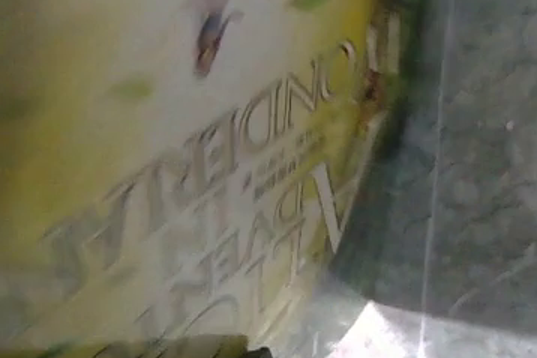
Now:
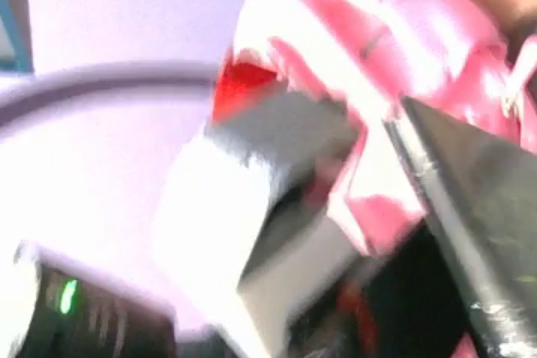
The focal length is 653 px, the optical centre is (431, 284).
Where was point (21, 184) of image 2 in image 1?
out of view
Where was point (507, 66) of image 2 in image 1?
out of view
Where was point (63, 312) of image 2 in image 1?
out of view
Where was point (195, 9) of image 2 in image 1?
out of view
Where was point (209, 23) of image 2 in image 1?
out of view
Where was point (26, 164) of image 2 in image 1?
out of view
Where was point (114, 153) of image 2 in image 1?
out of view
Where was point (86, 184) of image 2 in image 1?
out of view
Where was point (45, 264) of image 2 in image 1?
out of view
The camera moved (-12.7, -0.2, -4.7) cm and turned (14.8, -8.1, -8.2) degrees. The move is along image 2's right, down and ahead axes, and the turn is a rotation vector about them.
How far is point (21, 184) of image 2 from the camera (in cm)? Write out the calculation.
Match in image 1: out of view, so can't triangulate
Depth ≈ 70.3 cm
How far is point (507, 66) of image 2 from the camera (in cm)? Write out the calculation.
Match in image 1: out of view, so can't triangulate
Depth ≈ 38.8 cm
